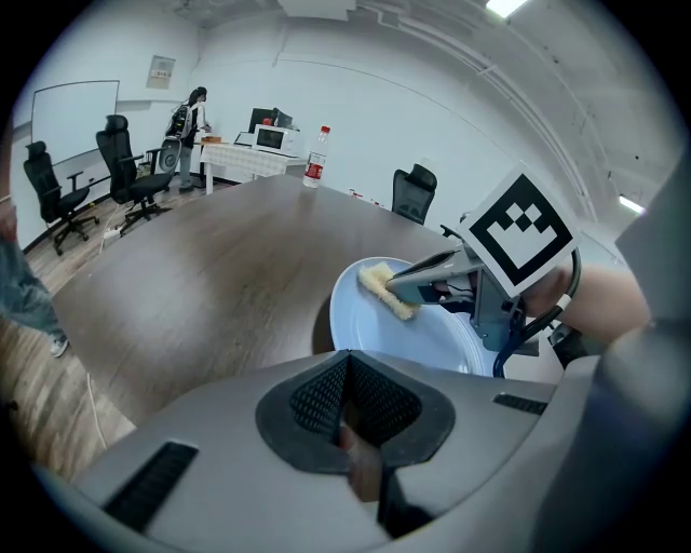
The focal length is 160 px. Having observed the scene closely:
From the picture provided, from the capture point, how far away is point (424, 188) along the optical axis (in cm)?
147.0

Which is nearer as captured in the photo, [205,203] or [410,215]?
[205,203]

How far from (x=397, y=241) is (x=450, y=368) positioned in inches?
13.30

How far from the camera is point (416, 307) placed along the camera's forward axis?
197 mm

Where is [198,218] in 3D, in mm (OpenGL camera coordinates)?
(-265, 95, -225)

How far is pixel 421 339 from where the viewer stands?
187mm

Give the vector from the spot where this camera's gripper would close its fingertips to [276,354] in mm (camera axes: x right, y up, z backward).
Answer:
(-68, -18, -16)

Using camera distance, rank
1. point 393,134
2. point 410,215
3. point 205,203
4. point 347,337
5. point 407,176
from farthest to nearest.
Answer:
point 393,134 > point 410,215 > point 407,176 > point 205,203 > point 347,337

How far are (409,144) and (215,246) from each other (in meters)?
2.920

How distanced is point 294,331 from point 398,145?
9.555 ft

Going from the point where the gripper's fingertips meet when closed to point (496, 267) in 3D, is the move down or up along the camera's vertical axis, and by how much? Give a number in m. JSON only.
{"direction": "up", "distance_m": 0.056}

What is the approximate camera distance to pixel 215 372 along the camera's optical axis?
0.311ft

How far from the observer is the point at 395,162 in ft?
7.279

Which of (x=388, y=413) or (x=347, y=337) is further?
(x=347, y=337)

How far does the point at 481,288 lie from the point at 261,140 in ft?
6.827

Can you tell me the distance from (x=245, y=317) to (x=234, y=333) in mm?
19

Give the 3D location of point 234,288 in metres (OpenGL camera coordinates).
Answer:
(-0.123, -0.019, -0.159)

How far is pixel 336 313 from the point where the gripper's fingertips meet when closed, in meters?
0.045

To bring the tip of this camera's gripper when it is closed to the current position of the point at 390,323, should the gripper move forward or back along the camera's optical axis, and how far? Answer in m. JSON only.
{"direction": "forward", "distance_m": 0.082}

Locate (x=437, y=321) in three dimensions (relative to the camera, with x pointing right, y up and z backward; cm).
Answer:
(13.6, -7.4, -22.0)

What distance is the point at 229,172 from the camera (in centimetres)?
253.9

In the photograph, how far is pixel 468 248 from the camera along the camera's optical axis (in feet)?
0.381

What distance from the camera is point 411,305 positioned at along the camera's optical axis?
19.5 centimetres

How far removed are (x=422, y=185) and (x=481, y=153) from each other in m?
1.944

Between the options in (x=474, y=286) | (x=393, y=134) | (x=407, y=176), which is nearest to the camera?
(x=474, y=286)

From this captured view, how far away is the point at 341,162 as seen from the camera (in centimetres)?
230.0

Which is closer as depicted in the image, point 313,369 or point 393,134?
point 313,369
